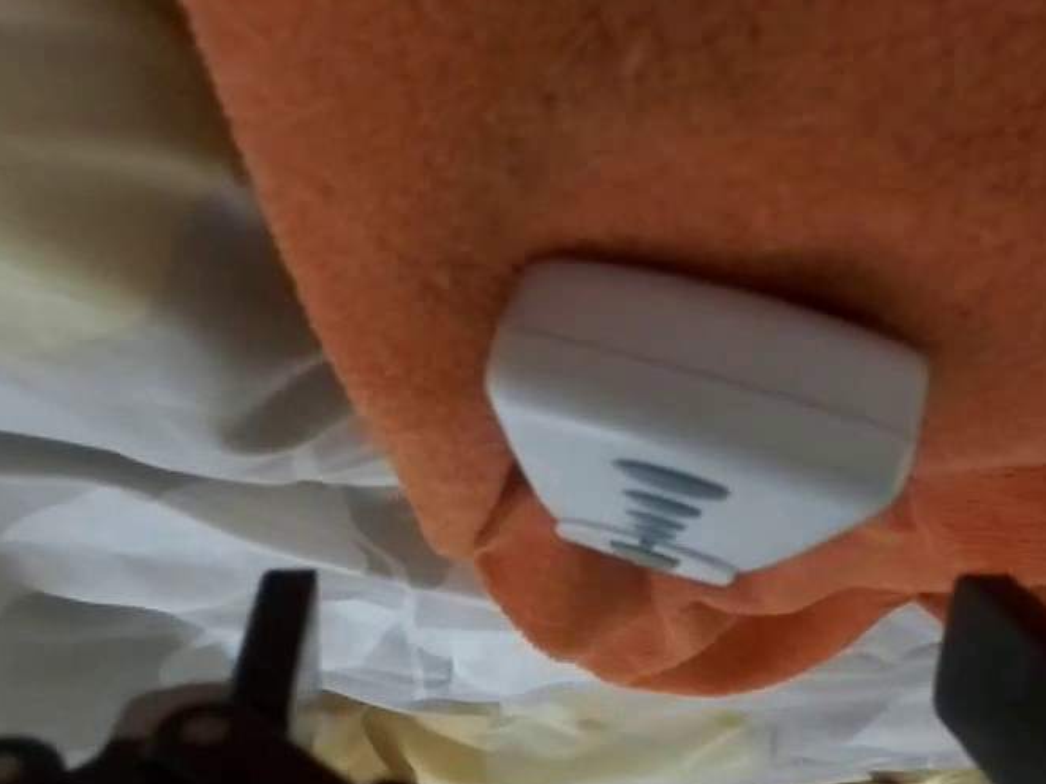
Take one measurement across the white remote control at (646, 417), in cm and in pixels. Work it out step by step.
Physical size ~ 5.7 cm
Endpoints: (487, 378), (904, 482)
Size in pixels = sqrt((904 - 487)**2 + (482 - 378)**2) = 430 px
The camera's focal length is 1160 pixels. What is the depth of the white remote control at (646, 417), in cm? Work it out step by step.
Depth = focal length * physical size / size in pixels = 1160 * 5.7 / 430 = 15.4 cm
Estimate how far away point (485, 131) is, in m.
0.128
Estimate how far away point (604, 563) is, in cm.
30.6
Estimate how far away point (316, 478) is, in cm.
34.8
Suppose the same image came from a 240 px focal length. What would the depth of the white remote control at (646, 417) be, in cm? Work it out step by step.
Depth = focal length * physical size / size in pixels = 240 * 5.7 / 430 = 3.2 cm
